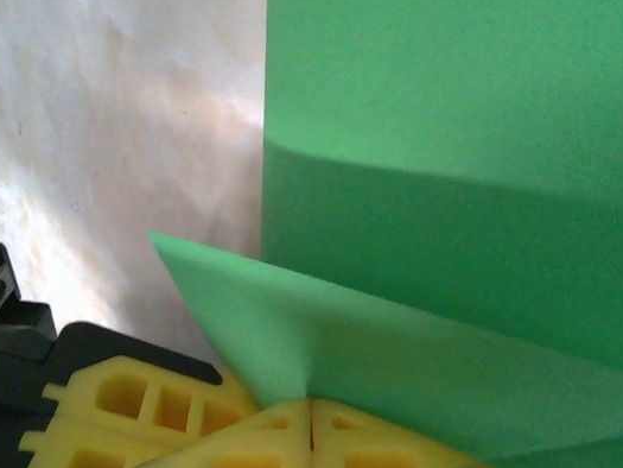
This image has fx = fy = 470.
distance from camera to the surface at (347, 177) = 3.5 in
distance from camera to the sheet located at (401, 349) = 3.0 in
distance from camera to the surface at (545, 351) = 2.4 in
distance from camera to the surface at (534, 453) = 2.6 in
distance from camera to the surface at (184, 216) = 5.1 in
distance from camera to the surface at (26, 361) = 3.8 in
